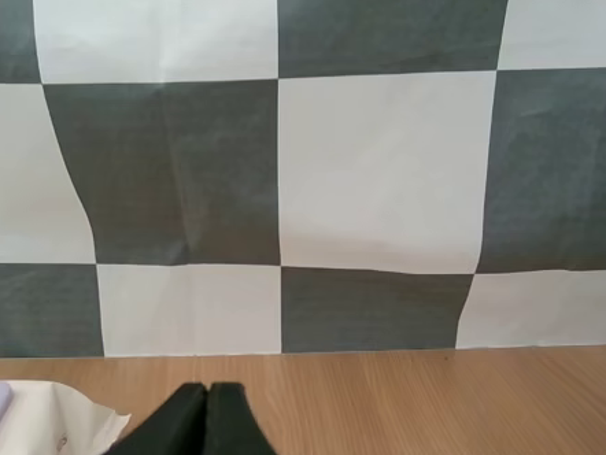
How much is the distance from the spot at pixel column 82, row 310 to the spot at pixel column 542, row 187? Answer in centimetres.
The straight-line distance between the spot at pixel column 82, row 310 and the spot at pixel column 542, row 187 is 38.6 centimetres.
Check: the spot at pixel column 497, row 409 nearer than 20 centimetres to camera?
no
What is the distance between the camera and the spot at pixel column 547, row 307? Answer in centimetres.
Relative to the camera, the spot at pixel column 547, row 307 sits at a depth of 46.3 centimetres.
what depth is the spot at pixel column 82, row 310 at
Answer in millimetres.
Seen from the camera, the spot at pixel column 82, row 310 lies at a depth of 443 millimetres.
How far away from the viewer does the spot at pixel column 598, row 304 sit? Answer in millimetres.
From the lens, the spot at pixel column 598, row 304 is about 464 millimetres away.
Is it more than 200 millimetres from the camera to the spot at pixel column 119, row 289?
yes
